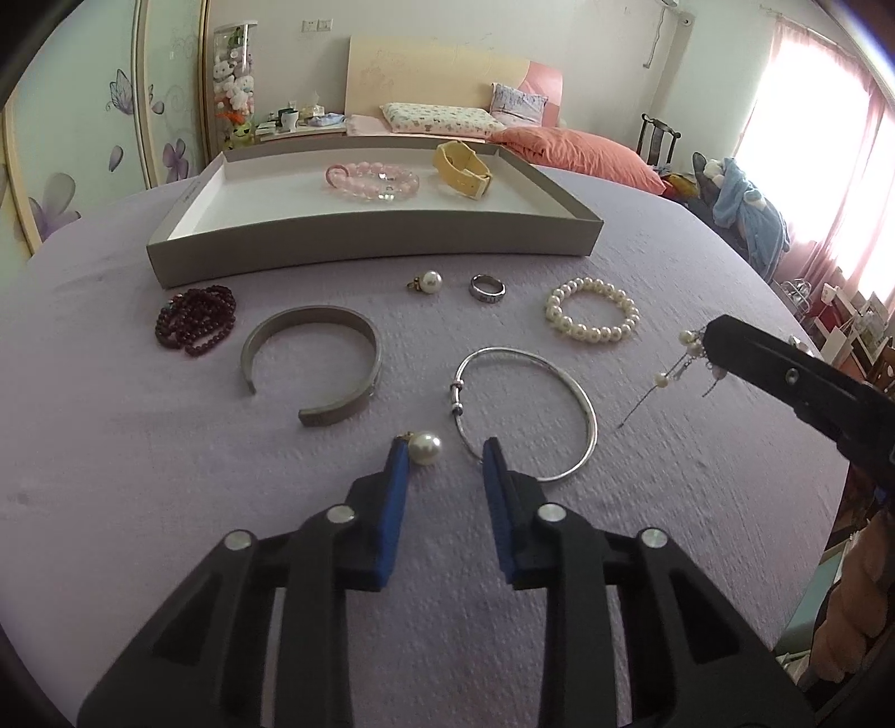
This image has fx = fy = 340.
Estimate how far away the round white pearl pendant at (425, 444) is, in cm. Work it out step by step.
Physical span ≈ 1.3 cm
Endpoints: (425, 431), (425, 465)
Span in the image = 465 − 431 = 34 px
Distance = focal length × physical span / span in the image = 340 × 1.3 / 34 = 13.0 cm
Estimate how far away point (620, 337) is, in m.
0.20
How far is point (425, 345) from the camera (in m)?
0.17
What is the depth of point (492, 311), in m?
0.19
